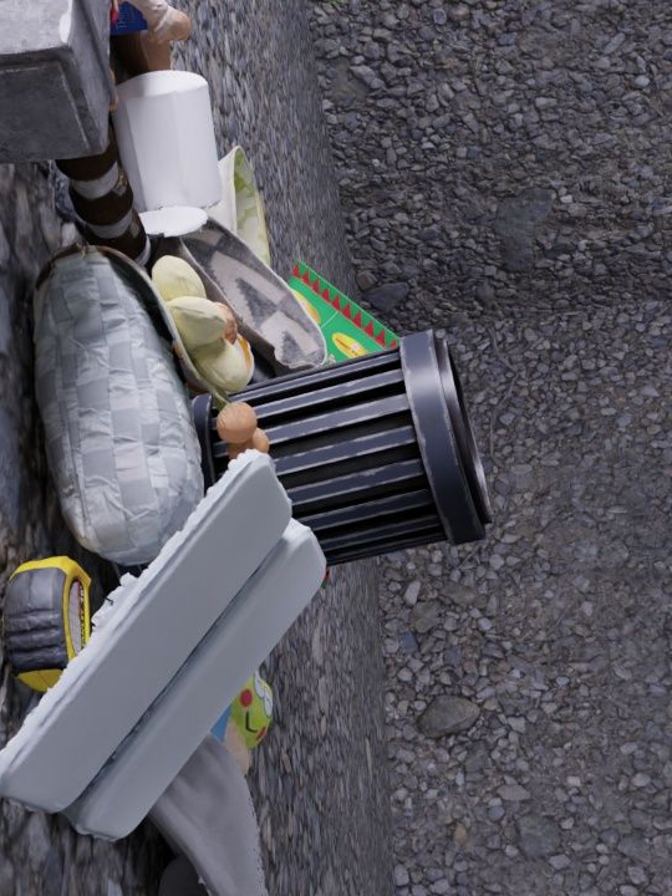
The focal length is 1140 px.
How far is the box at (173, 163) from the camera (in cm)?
84.1
